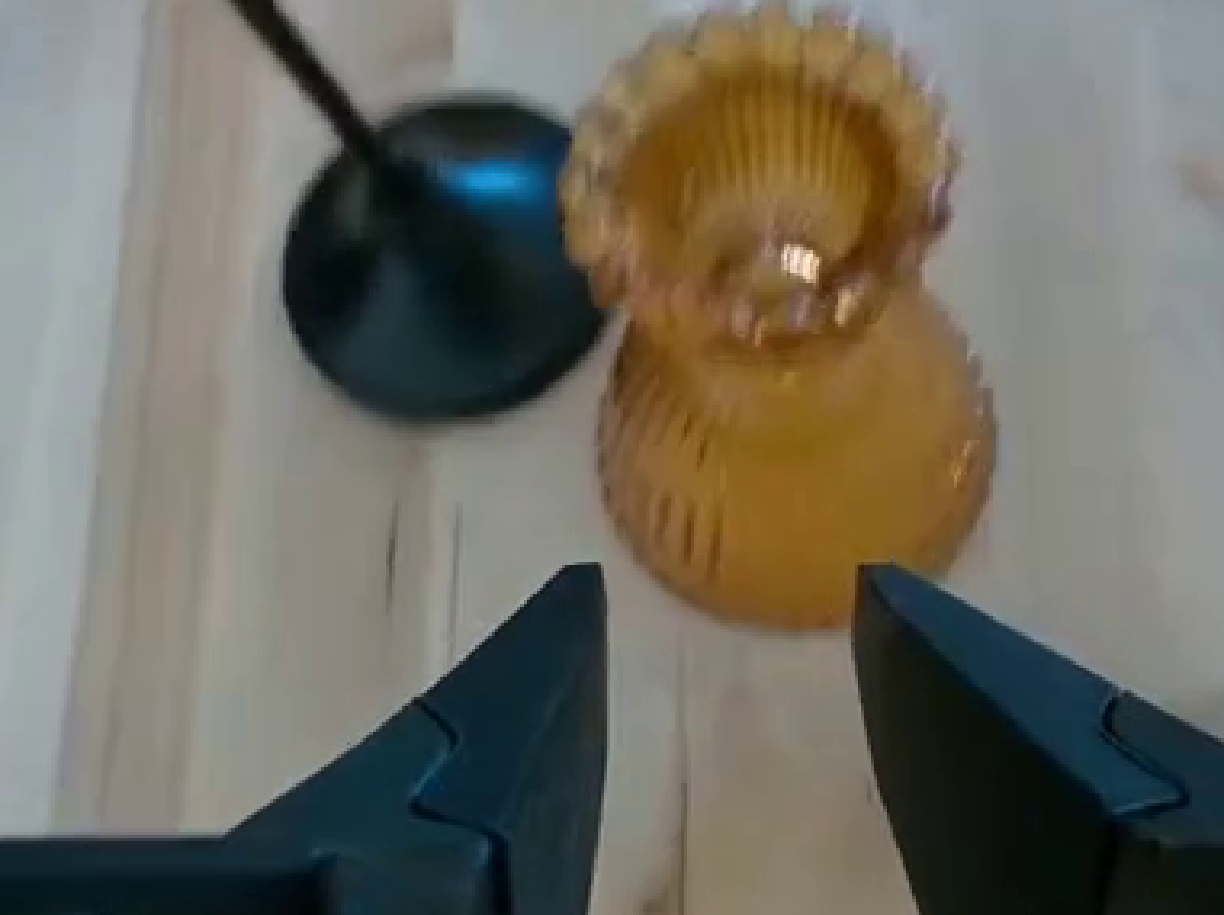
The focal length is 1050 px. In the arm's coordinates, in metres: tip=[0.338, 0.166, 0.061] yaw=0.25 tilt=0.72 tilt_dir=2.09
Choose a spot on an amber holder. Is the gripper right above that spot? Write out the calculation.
Amber holder: at (788, 325)
Spot straight below the gripper: (813, 690)
Gap right in the image ≈ 0.007 m, ignoring height (the point only appears left of the landing spot because of the viewpoint)
Gap up in the image ≈ 0.026 m
Image right, in the arm's axes = (cos(yaw), sin(yaw)) = (cos(0.25), sin(0.25)) = (0.969, 0.247)
Image up, in the arm's axes = (-sin(yaw), cos(yaw)) = (-0.247, 0.969)
Move = gap right × image right + gap up × image up = 0.007 × (0.969, 0.247) + 0.026 × (-0.247, 0.969) = (0.000, 0.027) m
Goal = tip + move = (0.338, 0.166) + (0.000, 0.027) = (0.338, 0.193) m
Length of the move = √(0.000² + 0.027²) = 0.027 m
Lined up (within 0.02 m)? 0.027 ≥ 0.02, so no
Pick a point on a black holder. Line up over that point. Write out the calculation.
Black holder: at (438, 293)
Spot straight below the gripper: (813, 690)
Gap right in the image ≈ -0.063 m
Gap up in the image ≈ 0.070 m
Image right, in the arm's axes = (cos(yaw), sin(yaw)) = (cos(0.25), sin(0.25)) = (0.969, 0.247)
Image up, in the arm's axes = (-sin(yaw), cos(yaw)) = (-0.247, 0.969)
Move = gap right × image right + gap up × image up = -0.063 × (0.969, 0.247) + 0.070 × (-0.247, 0.969) = (-0.078, 0.052) m
Goal = tip + move = (0.338, 0.166) + (-0.078, 0.052) = (0.260, 0.218) m
Length of the move = √((-0.078)² + 0.052²) = 0.094 m
Lined up before the move (within 0.02 m)? 0.094 ≥ 0.02, so no
